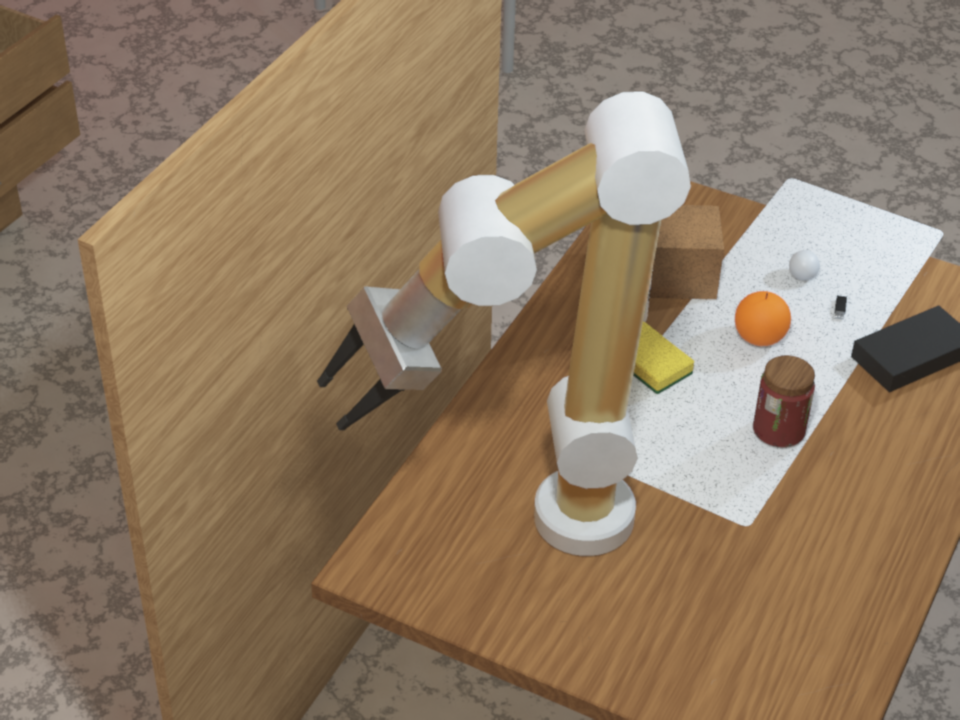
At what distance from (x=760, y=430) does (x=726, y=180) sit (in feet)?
5.832

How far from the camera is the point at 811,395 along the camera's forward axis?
217.1 centimetres

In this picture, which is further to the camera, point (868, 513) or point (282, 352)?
point (282, 352)

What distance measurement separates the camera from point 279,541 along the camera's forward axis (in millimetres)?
2524

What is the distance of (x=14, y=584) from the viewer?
119.43 inches

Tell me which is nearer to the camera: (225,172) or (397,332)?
(397,332)

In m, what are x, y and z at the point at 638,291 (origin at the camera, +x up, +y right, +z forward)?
(0.072, 0.166, 1.844)

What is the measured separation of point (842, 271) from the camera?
247.9cm

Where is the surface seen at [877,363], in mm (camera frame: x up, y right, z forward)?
(-5, 519, 2299)

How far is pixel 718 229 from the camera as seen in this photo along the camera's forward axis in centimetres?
239.7

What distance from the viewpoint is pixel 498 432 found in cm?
223.4

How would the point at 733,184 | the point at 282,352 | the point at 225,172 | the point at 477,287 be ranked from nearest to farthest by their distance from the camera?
1. the point at 477,287
2. the point at 225,172
3. the point at 282,352
4. the point at 733,184

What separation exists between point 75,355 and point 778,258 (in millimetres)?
1557

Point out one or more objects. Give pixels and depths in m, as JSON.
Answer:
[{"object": "box", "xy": [910, 348], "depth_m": 2.317}, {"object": "plug", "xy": [840, 307], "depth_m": 2.409}]

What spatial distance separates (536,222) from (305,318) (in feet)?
2.210

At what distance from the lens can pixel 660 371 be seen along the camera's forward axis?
228.5 centimetres

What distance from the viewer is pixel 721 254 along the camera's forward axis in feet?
7.787

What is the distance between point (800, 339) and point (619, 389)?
51.9cm
